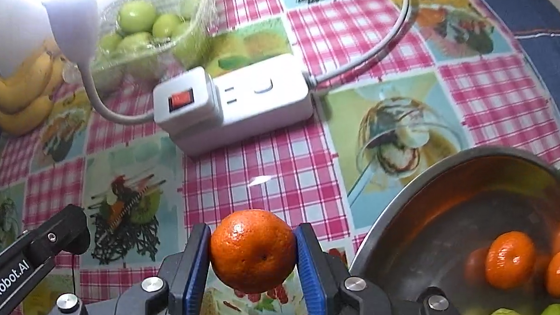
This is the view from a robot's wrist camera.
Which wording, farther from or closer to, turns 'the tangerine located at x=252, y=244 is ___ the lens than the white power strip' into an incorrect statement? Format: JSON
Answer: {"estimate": "farther from"}
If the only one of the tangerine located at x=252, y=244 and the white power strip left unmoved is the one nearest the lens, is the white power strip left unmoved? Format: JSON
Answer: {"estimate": "no"}
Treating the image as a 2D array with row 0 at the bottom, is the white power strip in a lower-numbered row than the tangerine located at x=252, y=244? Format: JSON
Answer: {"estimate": "no"}
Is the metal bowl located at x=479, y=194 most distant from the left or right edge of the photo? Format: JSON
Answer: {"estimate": "left"}
